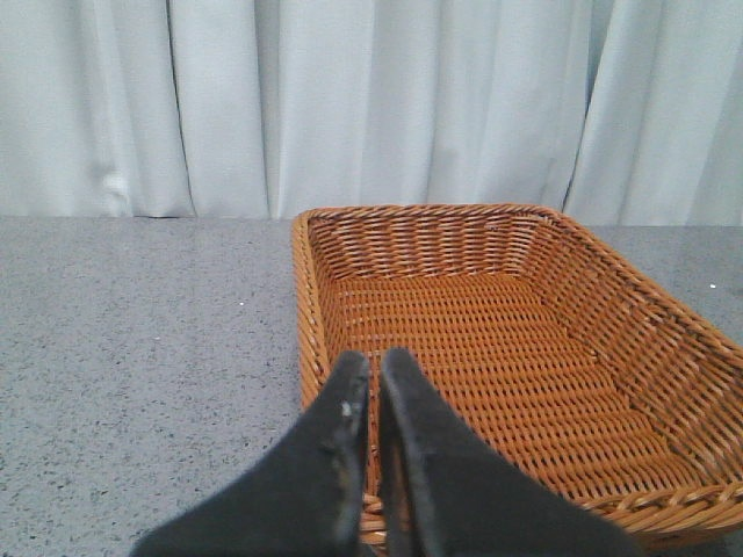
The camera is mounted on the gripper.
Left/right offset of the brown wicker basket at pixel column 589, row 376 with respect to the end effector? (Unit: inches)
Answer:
Right 5.8 inches.
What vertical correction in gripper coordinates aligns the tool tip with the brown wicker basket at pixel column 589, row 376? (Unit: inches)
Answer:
Down 5.4 inches.
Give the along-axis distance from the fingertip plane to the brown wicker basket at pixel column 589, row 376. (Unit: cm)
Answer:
23.1 centimeters.
